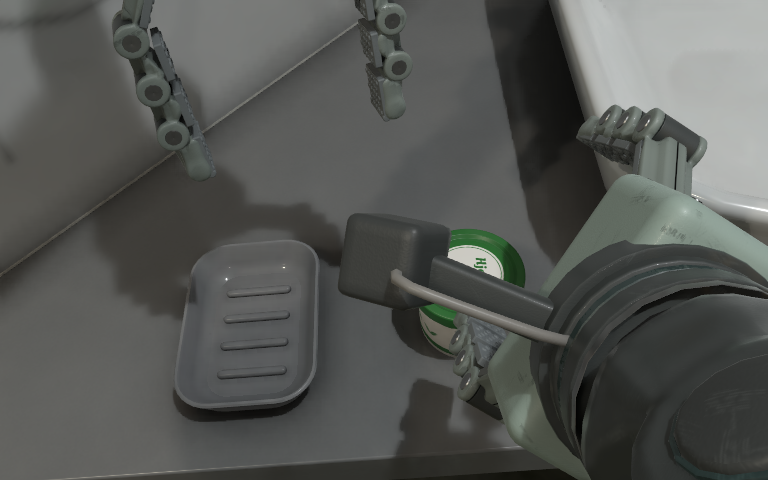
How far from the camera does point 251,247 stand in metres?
0.512

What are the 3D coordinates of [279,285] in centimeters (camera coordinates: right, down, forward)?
(-7.2, 3.1, 50.6)

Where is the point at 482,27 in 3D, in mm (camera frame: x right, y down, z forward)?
(91, -196, 679)

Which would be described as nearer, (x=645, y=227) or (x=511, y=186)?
(x=645, y=227)

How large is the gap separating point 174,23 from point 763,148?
43.5 centimetres

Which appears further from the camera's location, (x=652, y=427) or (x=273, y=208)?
(x=273, y=208)

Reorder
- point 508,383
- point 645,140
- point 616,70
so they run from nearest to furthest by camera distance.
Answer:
point 508,383
point 645,140
point 616,70

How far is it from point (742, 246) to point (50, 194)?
0.491 meters

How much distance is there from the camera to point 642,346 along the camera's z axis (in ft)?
0.503

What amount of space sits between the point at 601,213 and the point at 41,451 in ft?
1.262

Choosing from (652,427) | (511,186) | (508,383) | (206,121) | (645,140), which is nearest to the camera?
(652,427)

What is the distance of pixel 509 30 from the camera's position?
2.207 ft

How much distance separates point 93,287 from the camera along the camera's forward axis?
0.531 metres

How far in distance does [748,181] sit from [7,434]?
1.676 feet

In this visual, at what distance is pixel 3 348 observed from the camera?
0.505 m

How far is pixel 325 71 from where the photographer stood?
660mm

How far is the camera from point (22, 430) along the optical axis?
0.465m

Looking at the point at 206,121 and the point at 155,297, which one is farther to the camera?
the point at 206,121

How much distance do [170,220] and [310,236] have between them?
11.3cm

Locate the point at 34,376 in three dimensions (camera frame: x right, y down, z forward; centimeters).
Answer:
(-23.2, 9.1, 48.9)

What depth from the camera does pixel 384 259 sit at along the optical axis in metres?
0.200

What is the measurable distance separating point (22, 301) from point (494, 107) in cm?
39.3

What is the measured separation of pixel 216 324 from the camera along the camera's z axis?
19.44 inches
